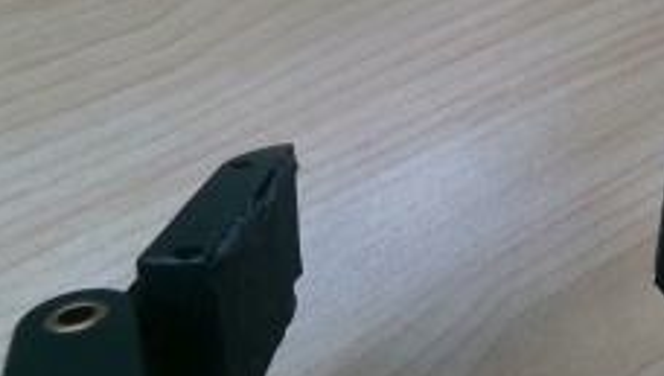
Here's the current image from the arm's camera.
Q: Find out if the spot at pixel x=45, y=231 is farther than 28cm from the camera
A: no
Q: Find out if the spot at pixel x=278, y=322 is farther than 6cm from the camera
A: yes
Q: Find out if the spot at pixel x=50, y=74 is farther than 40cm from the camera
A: no
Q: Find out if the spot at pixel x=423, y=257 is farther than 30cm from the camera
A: no
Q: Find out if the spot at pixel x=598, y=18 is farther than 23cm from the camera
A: no
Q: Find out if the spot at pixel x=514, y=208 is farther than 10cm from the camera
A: yes
